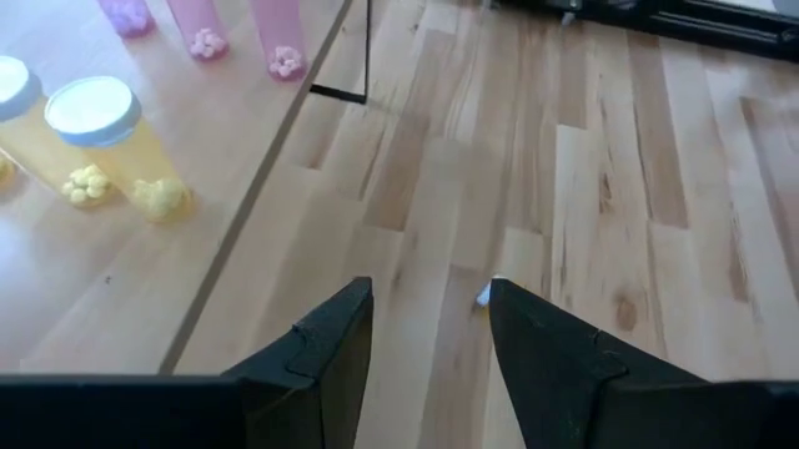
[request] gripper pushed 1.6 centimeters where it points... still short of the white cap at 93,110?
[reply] yes
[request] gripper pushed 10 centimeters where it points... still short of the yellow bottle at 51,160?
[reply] no
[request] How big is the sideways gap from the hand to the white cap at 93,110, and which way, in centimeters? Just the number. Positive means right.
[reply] -11.1
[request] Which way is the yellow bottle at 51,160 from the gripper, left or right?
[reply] left
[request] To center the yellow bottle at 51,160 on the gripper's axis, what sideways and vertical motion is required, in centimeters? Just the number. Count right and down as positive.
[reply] -15.0, -2.6
